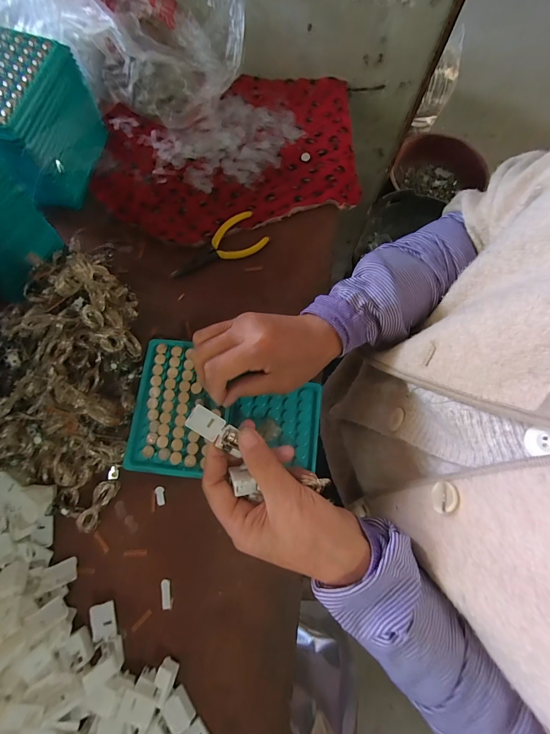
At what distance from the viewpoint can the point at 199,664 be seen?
281 millimetres

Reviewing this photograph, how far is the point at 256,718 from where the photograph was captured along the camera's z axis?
271mm

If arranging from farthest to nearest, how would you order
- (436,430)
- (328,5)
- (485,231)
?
(328,5)
(485,231)
(436,430)

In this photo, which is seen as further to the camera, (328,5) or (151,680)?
(328,5)

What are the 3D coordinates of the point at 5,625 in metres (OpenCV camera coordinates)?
(-0.220, 0.210, 0.259)

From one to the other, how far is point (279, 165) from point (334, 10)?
0.186m

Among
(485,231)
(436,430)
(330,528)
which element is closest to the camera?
(330,528)

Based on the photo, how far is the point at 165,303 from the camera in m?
0.370

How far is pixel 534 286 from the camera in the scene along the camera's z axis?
20.6 centimetres

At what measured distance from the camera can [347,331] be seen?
296 mm

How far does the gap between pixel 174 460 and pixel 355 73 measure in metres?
0.559

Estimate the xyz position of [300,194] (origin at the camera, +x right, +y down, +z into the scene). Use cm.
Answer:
(3.2, -21.8, 39.0)

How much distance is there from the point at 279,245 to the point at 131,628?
42.0 centimetres

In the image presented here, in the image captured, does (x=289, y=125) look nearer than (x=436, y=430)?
No

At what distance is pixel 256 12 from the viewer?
0.375 meters

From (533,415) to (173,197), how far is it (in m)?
0.425

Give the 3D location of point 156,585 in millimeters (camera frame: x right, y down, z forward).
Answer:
(-112, 205, 299)

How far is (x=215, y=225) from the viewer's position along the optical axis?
1.242 feet

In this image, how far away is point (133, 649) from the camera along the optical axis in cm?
28.6

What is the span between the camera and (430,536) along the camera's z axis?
0.232 m

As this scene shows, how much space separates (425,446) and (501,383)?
8.5cm

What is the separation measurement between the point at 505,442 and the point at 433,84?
1.578 m

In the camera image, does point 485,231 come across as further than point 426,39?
No
